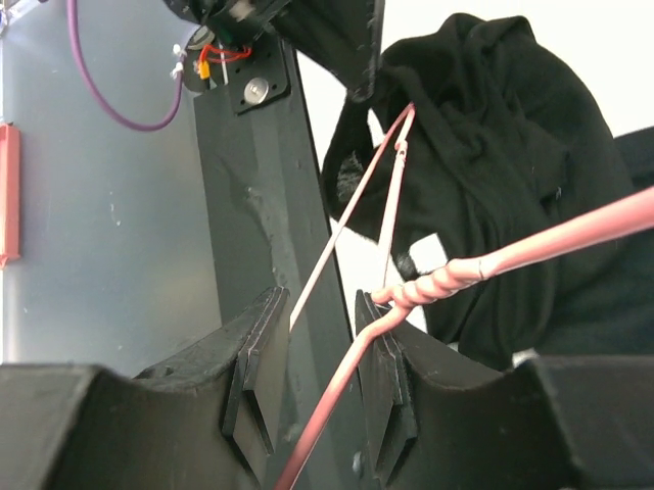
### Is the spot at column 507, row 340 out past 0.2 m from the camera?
yes

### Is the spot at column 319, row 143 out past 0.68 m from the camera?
no

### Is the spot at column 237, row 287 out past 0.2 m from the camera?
yes

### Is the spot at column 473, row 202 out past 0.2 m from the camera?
yes

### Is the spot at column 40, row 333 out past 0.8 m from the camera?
no

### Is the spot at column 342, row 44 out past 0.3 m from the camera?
no

